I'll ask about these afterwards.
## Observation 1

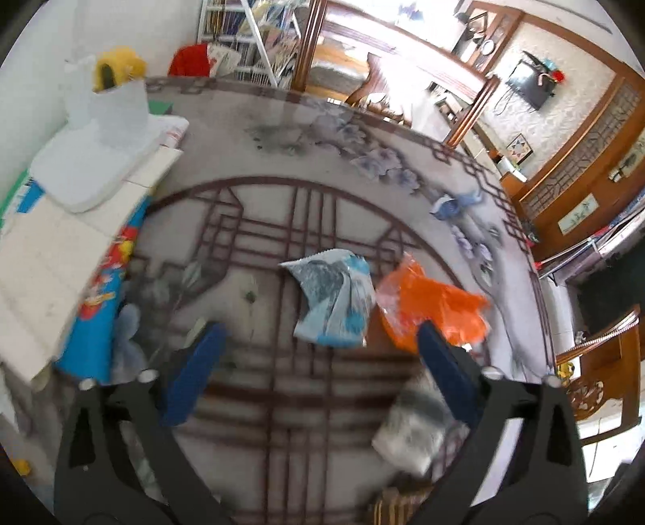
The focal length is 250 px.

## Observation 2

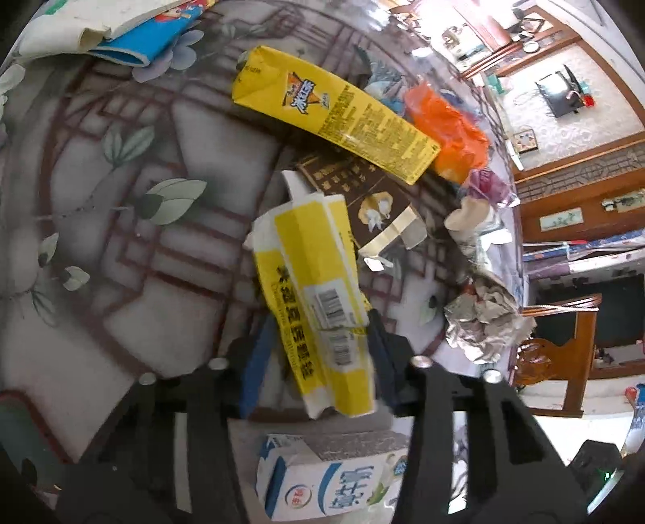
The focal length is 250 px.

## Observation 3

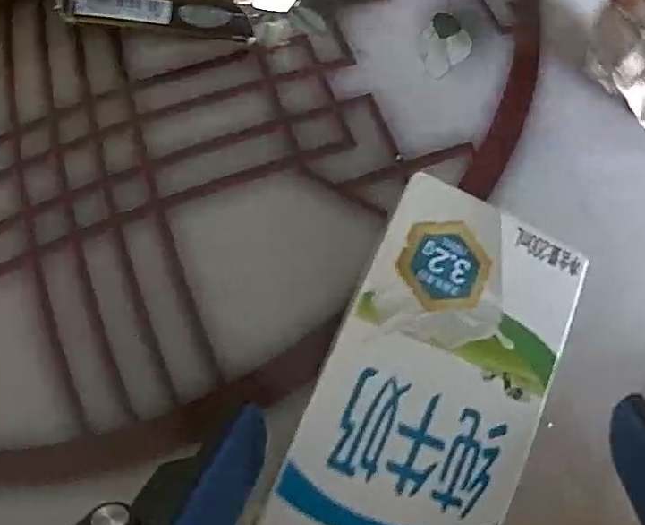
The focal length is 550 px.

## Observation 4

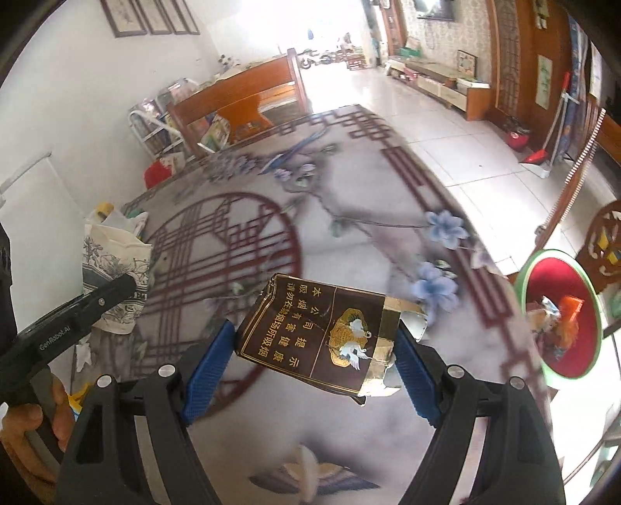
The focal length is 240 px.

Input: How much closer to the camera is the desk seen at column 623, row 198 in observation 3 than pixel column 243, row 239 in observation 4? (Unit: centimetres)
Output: 17.7 cm.
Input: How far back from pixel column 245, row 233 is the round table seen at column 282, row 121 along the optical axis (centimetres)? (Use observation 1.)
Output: About 10.4 cm.
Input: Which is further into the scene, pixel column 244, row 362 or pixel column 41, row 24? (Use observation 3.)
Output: Pixel column 41, row 24.
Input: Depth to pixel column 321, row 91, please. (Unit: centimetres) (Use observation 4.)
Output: About 287.8 cm.
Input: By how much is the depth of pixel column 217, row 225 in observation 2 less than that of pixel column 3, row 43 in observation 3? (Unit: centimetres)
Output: 4.9 cm.
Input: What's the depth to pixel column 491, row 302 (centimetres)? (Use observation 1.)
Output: About 26.7 cm.
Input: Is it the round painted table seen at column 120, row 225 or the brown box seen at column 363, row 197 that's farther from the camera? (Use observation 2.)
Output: The brown box.
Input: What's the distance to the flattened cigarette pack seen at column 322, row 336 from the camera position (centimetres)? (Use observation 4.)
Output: About 10.7 cm.
